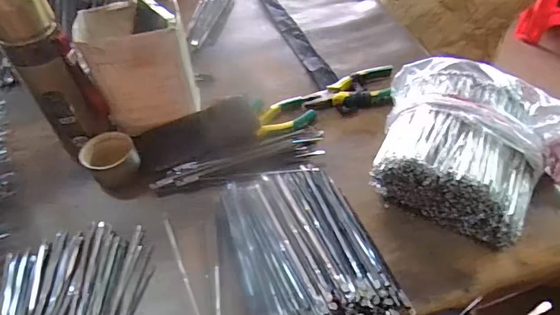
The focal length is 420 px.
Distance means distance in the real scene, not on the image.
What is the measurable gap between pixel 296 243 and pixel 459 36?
864mm

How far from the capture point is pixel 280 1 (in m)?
0.835

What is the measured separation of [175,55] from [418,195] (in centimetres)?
33.9

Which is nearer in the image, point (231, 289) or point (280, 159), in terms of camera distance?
point (231, 289)

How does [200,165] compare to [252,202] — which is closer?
[252,202]

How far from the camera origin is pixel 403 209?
499 mm

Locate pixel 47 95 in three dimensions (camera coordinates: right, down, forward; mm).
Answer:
(-275, -74, 505)

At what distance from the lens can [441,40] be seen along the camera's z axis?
1097 mm

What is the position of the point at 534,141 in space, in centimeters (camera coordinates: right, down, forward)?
(28.4, -1.8, 45.9)

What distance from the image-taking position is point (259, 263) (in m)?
0.450

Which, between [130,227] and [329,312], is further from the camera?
[130,227]

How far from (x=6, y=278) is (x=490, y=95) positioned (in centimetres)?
59.5

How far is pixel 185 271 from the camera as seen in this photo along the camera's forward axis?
1.534 ft

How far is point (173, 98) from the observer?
57.2 centimetres

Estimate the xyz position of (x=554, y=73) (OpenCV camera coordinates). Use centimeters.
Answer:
(119.2, -36.4, 177.8)

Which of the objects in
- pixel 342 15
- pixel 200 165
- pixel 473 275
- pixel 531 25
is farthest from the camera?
pixel 531 25

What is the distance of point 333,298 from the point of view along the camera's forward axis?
398 millimetres

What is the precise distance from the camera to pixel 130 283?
45.9cm

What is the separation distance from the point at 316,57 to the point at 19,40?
43.0 cm

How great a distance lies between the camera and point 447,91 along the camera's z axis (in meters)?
0.507

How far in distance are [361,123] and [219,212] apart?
0.234 metres

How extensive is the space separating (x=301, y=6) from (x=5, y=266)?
0.647 meters

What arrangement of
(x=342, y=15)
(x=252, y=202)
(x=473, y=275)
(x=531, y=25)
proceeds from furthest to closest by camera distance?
(x=531, y=25) > (x=342, y=15) > (x=252, y=202) > (x=473, y=275)
